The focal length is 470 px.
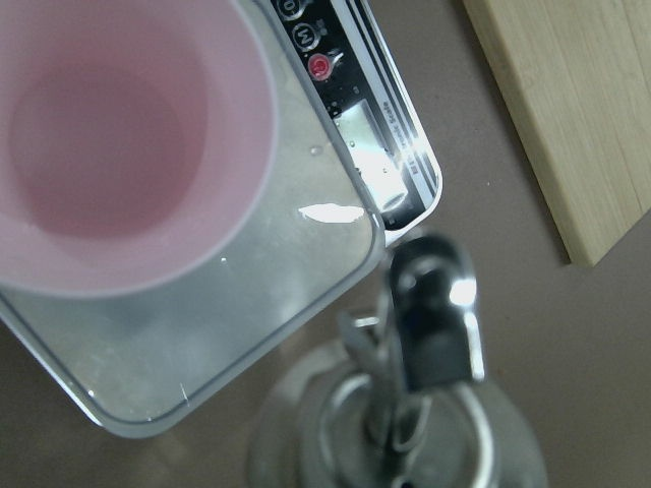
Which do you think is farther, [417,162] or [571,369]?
[571,369]

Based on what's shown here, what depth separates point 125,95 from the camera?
164 mm

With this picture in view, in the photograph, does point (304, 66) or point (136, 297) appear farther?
point (304, 66)

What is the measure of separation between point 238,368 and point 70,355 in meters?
0.064

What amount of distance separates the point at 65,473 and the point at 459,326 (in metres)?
0.187

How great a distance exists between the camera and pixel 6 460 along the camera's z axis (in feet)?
0.657

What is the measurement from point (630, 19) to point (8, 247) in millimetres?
377

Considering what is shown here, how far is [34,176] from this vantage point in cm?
15.6

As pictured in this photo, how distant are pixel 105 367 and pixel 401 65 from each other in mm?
210

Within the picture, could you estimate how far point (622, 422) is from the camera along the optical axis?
395mm

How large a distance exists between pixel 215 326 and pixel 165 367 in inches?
0.97

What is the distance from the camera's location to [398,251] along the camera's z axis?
0.170 m

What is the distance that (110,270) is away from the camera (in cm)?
11.0

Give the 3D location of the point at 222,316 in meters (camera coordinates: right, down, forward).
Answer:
(-0.043, 0.031, 0.196)

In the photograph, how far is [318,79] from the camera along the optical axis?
21.9cm

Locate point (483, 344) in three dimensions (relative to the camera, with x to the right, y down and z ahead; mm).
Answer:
(105, 68, 315)

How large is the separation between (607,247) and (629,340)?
0.345 ft

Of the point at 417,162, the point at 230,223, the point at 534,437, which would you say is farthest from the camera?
the point at 534,437

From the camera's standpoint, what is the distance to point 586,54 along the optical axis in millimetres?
300

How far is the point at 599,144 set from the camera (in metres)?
0.316

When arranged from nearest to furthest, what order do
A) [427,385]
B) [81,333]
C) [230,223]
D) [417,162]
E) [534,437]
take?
[230,223], [427,385], [81,333], [417,162], [534,437]

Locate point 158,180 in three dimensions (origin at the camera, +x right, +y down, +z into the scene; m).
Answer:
(-0.061, -0.023, 0.170)

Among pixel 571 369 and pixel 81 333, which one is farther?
pixel 571 369
